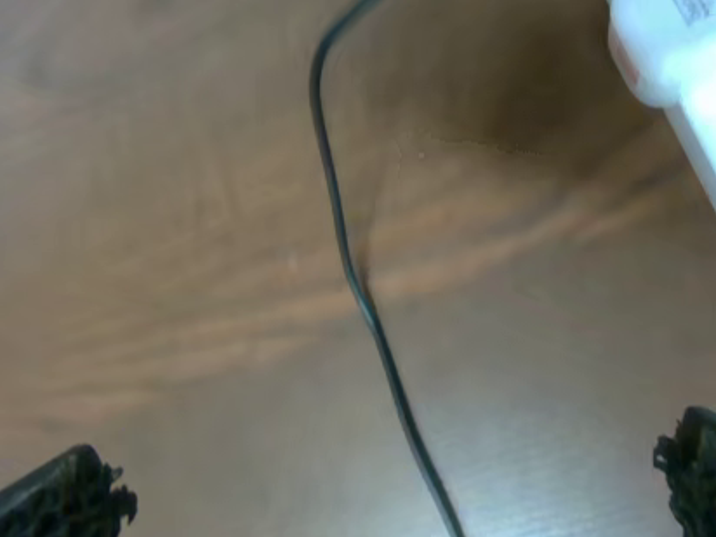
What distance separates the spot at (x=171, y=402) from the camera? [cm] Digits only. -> 33.1
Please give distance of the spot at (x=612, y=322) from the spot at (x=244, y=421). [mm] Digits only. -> 198
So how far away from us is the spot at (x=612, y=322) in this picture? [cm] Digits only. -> 25.4
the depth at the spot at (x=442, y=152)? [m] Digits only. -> 0.290
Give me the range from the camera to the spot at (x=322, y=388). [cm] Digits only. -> 29.9
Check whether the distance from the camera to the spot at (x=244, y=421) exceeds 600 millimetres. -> no
